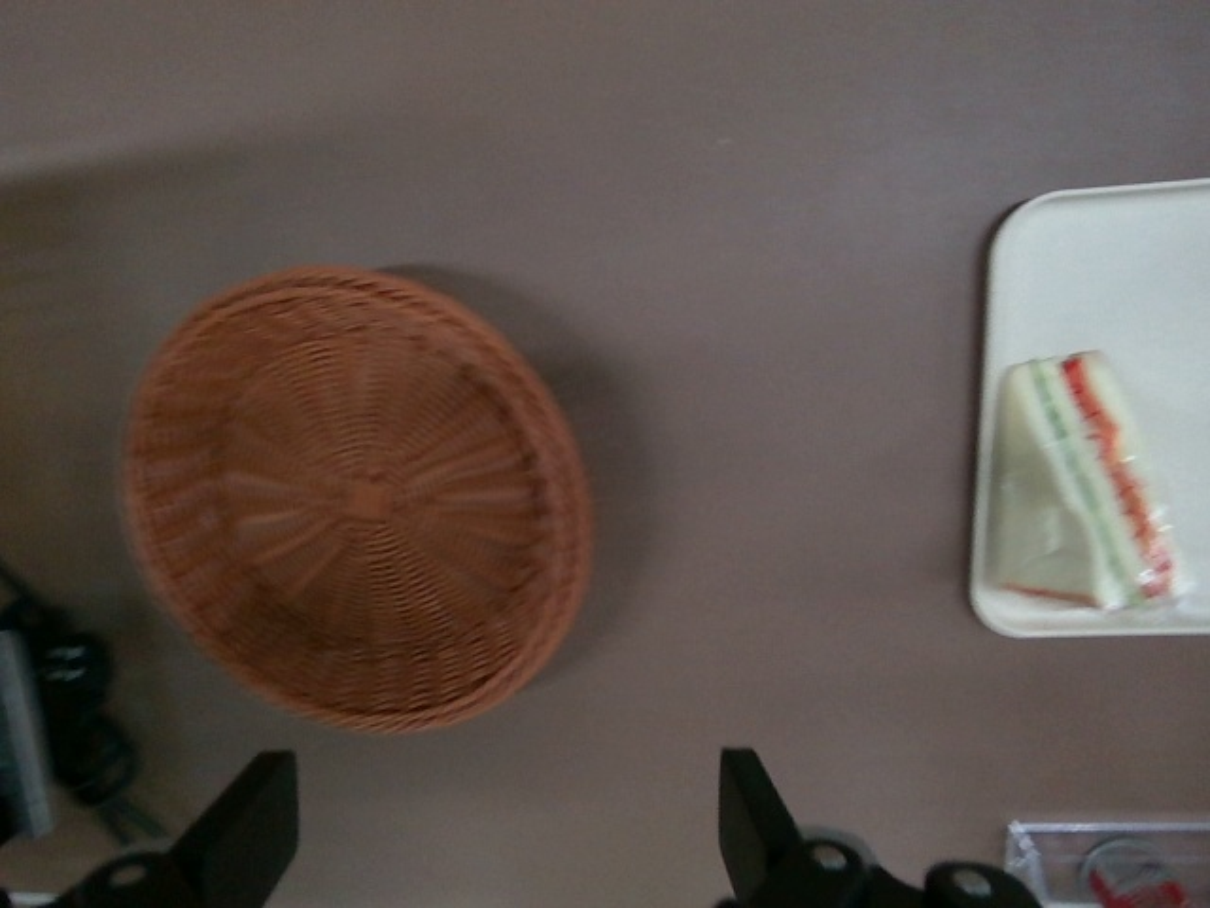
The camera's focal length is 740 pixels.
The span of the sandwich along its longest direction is 5 inches.
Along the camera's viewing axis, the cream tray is 16 inches out.
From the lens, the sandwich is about 16 inches away.
